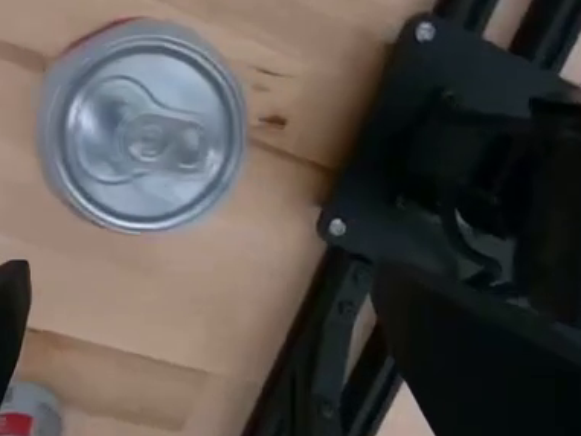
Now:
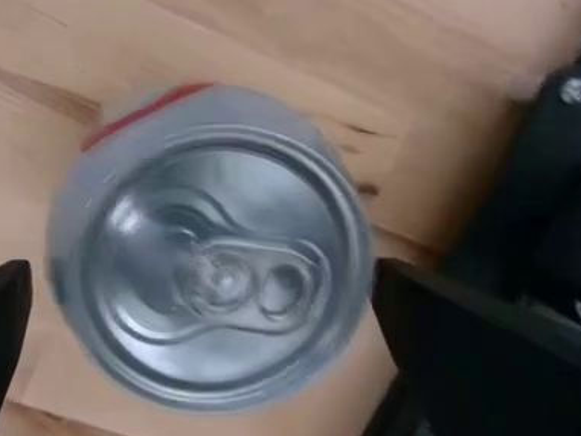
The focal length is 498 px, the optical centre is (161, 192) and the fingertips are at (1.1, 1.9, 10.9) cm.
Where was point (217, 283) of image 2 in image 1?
[147, 141]
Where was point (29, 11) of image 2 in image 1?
out of view
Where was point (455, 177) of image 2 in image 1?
[345, 108]
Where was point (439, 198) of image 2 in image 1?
[334, 126]
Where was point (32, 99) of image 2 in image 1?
out of view
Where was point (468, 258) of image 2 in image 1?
[355, 169]
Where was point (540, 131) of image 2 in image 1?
[403, 64]
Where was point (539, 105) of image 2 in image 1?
[401, 44]
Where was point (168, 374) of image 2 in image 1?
[118, 208]
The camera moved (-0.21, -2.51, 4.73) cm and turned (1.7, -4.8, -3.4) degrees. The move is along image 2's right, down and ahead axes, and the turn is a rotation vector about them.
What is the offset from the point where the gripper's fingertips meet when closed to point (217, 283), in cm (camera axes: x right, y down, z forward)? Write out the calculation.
Same point in image 1: (147, 141)
Lens distortion: small
Corrected for the turn = (147, 141) rotated by (-1.7, 4.8, 3.4) degrees = (191, 156)
Disparity in y = 156 - 283 = -127 px
Pixels from centre = 156 - 192 = -36 px
Depth = (focal length * move down - pixels from centre * move ahead) / disparity = (498 * (-2.51) - (-36) * 4.73) / (-127) = (-1249.98 - (-170.28)) / (-127) = -1079.7 / (-127) = 8.5 cm
Right of the camera = (x - centre x) * depth / focal length = (217 - 161) * 8.5 / 498 = 1.0 cm
Down from the camera = (y - centre y) * depth / focal length = (283 - 192) * 8.5 / 498 = 1.6 cm
From the fingertips = (right, down, depth) - fingertips = (1.0, 1.6, 8.5) - (1.1, 1.9, 10.9) = (-0.1, -0.3, -2.4) cm
Between the fingers? maybe
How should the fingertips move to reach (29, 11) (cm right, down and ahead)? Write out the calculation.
Same point in image 1: out of view, so can't triangulate
Depth ≈ 18.9 cm
Right of the camera = (x - centre x) * depth / focal length = (29 - 161) * 18.9 / 498 = -5.0 cm
Down from the camera = (y - centre y) * depth / focal length = (11 - 192) * 18.9 / 498 = -6.9 cm
From the fingertips = (right, down, depth) - fingertips = (-5.0, -6.9, 18.9) - (1.1, 1.9, 10.9) = (-6.1, -8.8, 8.0) cm
Between the fingers? no
